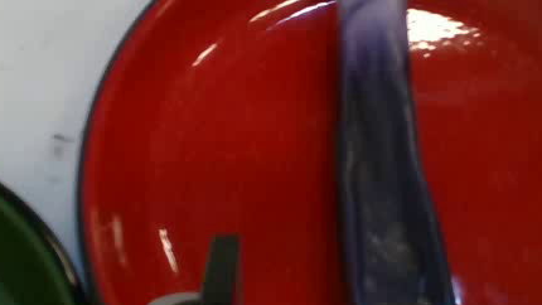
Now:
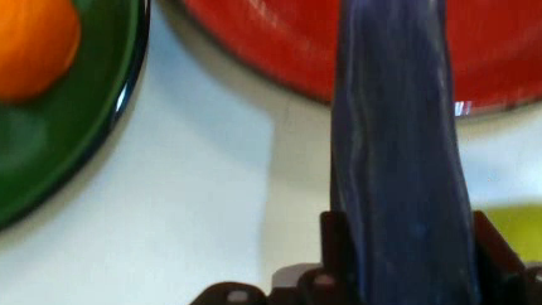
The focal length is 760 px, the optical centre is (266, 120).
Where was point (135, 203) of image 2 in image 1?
out of view
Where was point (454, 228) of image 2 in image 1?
moved
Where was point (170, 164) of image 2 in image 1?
out of view
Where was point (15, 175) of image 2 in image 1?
out of view
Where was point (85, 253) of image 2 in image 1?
out of view
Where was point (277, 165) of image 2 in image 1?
out of view
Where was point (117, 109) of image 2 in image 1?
out of view
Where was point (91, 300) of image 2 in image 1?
out of view
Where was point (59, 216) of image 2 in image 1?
out of view
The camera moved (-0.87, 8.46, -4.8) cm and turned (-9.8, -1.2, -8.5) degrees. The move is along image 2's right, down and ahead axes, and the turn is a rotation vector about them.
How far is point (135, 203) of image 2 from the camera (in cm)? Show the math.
Same point in image 1: out of view, so can't triangulate
Estimated depth ≈ 33.3 cm
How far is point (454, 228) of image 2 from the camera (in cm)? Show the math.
Same point in image 1: it moved, so can't triangulate
Estimated depth ≈ 15.4 cm
